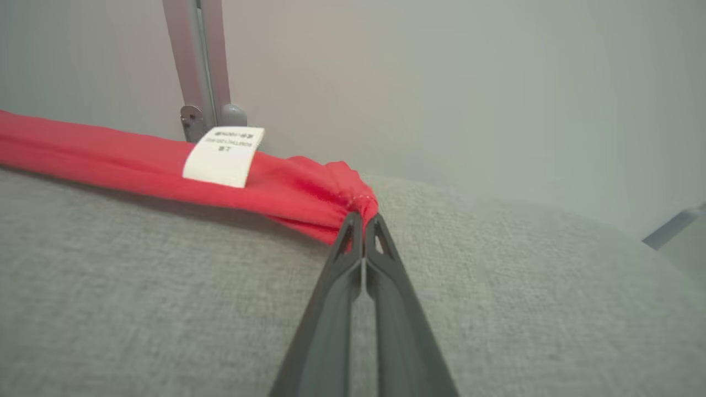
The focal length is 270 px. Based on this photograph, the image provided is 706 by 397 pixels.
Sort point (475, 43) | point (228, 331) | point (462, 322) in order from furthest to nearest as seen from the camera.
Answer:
point (475, 43) > point (462, 322) > point (228, 331)

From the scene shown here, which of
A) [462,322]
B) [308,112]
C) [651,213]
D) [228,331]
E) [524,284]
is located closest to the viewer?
[228,331]

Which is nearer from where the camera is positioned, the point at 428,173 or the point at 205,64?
the point at 205,64

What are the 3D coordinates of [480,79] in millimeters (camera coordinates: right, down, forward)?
(188, -174, 395)

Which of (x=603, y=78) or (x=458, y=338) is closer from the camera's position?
(x=458, y=338)

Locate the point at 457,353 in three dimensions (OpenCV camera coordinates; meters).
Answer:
(0.043, 0.064, 0.110)

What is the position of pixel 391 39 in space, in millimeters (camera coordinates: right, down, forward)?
(54, -216, 366)

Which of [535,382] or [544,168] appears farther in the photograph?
[544,168]

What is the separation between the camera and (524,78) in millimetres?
390

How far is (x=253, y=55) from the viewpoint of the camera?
388mm

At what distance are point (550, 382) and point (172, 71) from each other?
0.523 metres

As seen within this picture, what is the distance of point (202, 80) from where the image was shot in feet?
1.336

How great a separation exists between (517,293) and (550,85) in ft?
1.287

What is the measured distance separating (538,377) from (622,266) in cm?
13.0

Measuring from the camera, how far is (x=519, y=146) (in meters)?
0.463

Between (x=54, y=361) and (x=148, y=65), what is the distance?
44.6 cm

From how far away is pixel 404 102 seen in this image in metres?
0.424

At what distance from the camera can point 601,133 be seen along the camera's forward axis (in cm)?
43.9

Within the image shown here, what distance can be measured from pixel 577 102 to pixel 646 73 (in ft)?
0.315

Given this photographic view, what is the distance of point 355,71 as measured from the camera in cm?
39.7

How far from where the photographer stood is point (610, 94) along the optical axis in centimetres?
39.6

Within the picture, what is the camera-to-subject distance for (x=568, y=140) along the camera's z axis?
452 millimetres

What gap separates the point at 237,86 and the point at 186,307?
0.404 m
